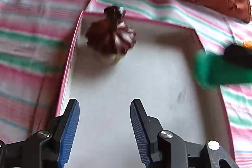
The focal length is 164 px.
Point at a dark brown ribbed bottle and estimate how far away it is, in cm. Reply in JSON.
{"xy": [111, 32], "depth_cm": 19.4}
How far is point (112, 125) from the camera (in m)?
0.163
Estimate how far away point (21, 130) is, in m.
0.148
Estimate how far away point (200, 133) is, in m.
0.160
